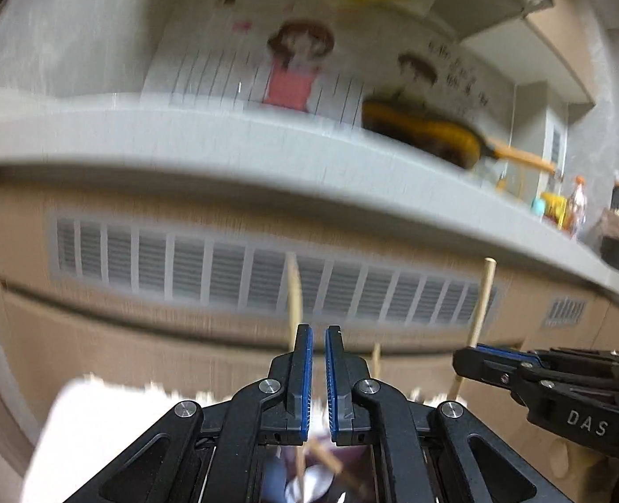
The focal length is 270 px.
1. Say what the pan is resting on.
the kitchen counter
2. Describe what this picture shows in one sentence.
A black gripper is held in front of some upright light-coloured sticks in a kitchen, with a pan on the counter above and cartoon figures on the wall behind.
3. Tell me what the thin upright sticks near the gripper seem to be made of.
They seem to be made of wood or bamboo.
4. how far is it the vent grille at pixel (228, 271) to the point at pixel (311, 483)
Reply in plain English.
roughly 0.194 m
